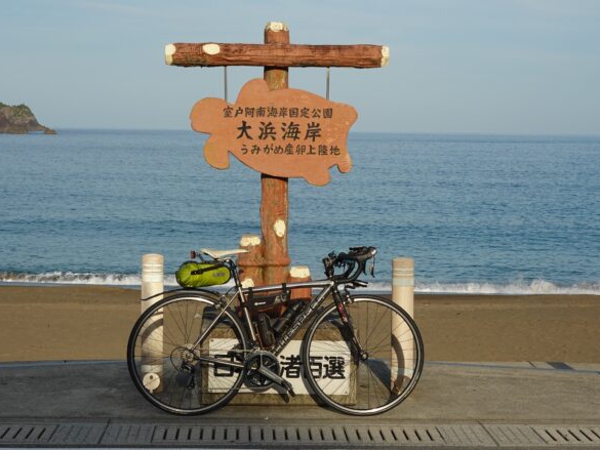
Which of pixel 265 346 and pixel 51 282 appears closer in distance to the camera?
pixel 265 346

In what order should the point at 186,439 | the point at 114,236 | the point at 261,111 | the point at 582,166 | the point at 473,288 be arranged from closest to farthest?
the point at 186,439 < the point at 261,111 < the point at 473,288 < the point at 114,236 < the point at 582,166

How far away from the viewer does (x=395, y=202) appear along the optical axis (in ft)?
139

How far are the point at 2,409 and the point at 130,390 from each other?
3.16 ft

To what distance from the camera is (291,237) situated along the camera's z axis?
99.2 feet

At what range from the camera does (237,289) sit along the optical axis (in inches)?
258

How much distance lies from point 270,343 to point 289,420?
55 cm

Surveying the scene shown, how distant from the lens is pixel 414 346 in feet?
21.8

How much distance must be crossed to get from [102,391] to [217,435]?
1.35m

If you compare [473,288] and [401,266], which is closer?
[401,266]

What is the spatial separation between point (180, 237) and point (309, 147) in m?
24.6

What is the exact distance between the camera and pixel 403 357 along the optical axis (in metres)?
7.01

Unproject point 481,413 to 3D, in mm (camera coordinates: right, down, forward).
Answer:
(1241, 1290, 6573)

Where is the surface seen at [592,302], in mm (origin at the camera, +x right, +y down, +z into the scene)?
(5218, 1392, 17185)

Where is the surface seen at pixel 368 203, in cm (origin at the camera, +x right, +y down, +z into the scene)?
(298, -93, 4160)

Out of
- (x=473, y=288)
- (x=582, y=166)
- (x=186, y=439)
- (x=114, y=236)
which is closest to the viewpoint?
(x=186, y=439)

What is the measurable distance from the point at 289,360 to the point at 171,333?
573 cm

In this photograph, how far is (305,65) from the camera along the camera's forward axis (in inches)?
288

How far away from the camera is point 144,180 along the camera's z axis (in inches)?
2095

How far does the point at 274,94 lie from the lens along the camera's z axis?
7.37 m

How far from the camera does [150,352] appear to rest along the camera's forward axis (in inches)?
269

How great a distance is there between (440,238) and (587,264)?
598 centimetres

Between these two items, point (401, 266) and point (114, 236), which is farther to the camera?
point (114, 236)
